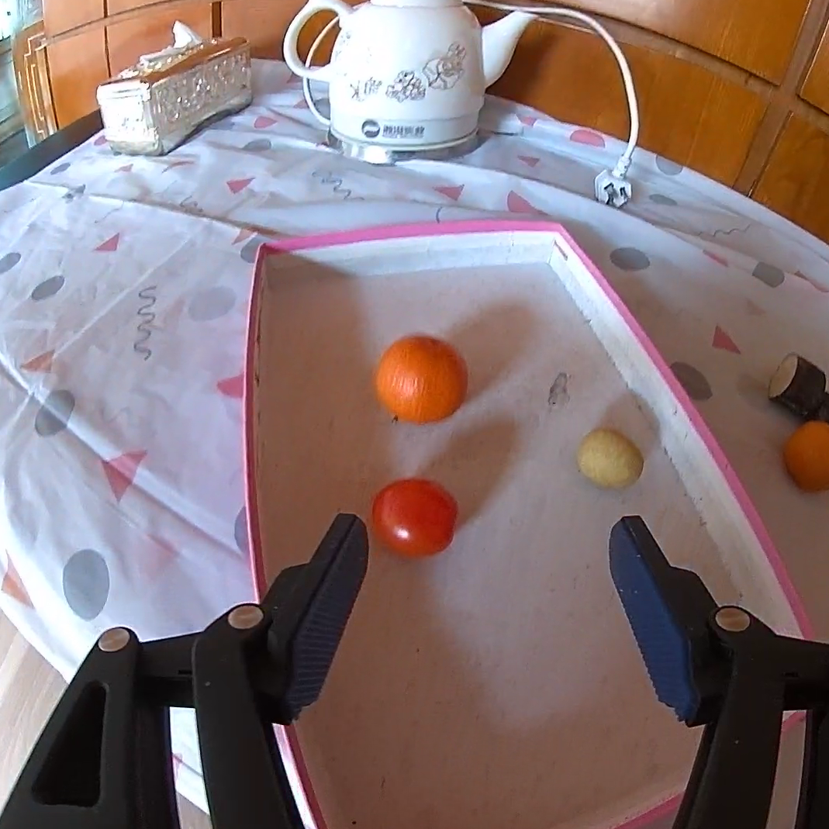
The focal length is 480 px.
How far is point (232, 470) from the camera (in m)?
0.179
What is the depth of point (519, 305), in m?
0.269
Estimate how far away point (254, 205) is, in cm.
31.1
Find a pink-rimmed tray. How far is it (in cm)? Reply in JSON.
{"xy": [676, 430], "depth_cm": 21.1}
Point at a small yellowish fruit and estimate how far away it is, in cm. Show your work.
Pixel: (610, 460)
Opposite edges: (581, 441), (638, 478)
Apparent size = sqrt((638 - 581)^2 + (478 - 441)^2) = 68 px
True size ≈ 2.9 cm
Distance = focal length * true size / apparent size = 480 * 2.9 / 68 = 20.5 cm
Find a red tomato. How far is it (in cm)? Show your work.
Pixel: (413, 517)
Opposite edges: (414, 478), (414, 557)
Apparent size = 557 - 478 = 79 px
True size ≈ 2.8 cm
Distance = focal length * true size / apparent size = 480 * 2.8 / 79 = 17.0 cm
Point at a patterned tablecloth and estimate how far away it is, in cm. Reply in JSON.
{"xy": [104, 291], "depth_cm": 23.4}
